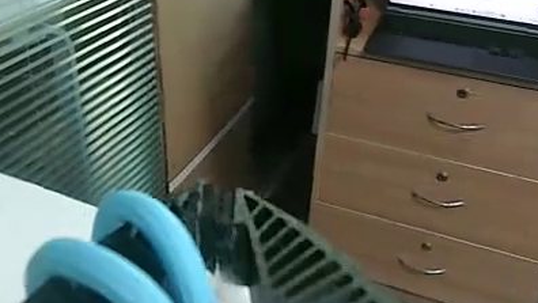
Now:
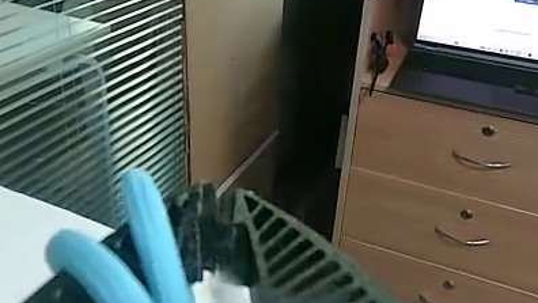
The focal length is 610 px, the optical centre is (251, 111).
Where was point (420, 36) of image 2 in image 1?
out of view
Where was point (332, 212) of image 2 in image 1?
[309, 178]
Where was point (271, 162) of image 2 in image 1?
[247, 130]
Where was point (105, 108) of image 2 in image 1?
[75, 78]
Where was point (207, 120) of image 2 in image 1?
[181, 89]
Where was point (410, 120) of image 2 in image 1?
[386, 84]
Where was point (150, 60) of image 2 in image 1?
[120, 29]
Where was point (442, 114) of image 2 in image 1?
[416, 77]
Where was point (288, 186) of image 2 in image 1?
[265, 154]
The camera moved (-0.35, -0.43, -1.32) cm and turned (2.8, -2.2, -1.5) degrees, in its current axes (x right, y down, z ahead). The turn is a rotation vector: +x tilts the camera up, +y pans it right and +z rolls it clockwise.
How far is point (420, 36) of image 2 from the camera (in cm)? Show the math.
Same point in image 1: out of view, so can't triangulate
Depth by eye ≈ 130.0 cm
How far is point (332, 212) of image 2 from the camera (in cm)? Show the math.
Same point in image 1: (309, 178)
Lens distortion: small
Corrected for the turn = (309, 178) rotated by (-2.8, 2.2, 1.5) degrees = (331, 211)
Shift in x = 331 − 332 = -1 px, too small to triangulate
Depth by eye ≈ 179.5 cm
